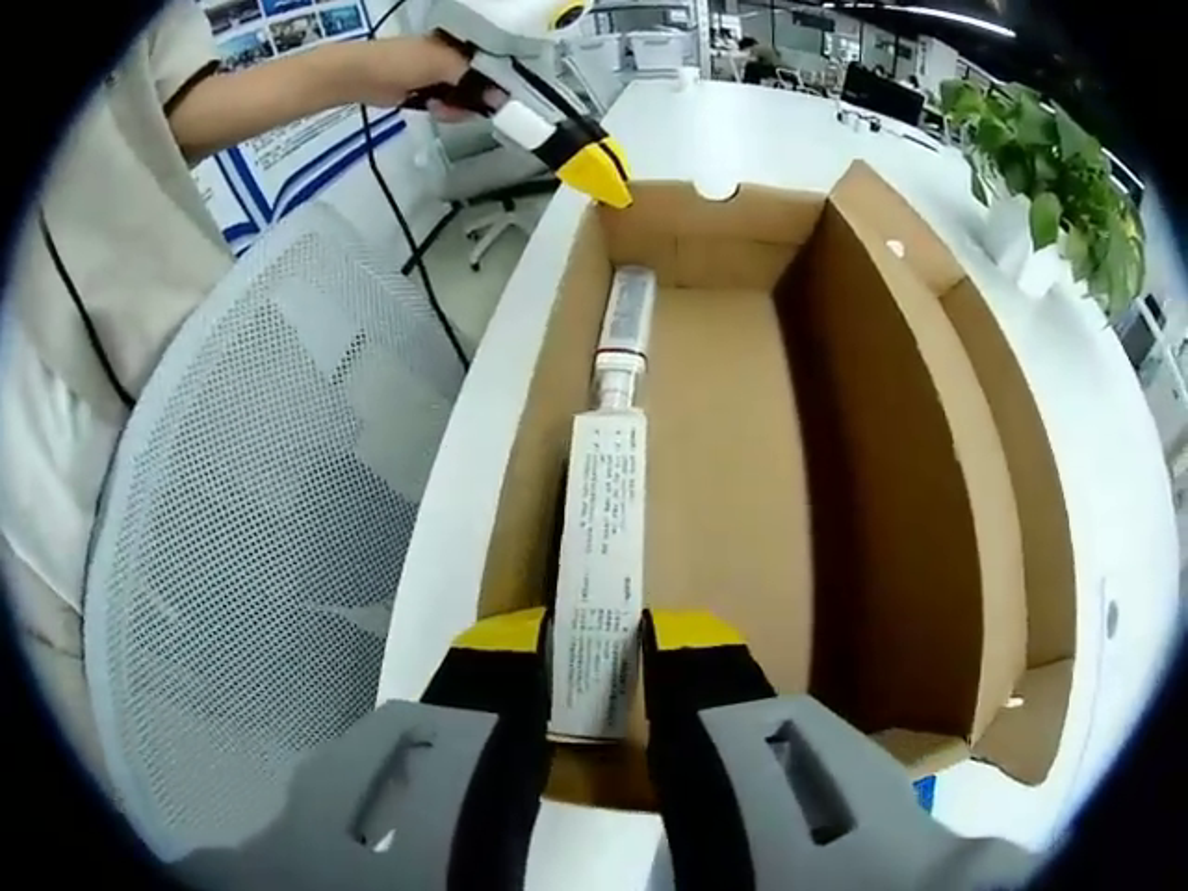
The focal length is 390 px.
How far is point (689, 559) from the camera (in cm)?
17.7
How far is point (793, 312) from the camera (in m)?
0.240
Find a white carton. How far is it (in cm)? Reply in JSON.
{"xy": [600, 580], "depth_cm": 11.6}
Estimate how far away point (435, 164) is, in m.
1.315
